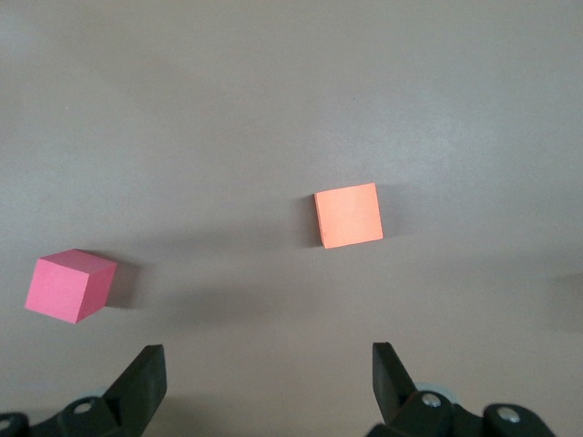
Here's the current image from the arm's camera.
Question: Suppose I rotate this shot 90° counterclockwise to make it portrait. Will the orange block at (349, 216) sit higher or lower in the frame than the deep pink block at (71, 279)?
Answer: Higher

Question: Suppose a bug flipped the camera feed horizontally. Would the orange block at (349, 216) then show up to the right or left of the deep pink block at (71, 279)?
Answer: Left

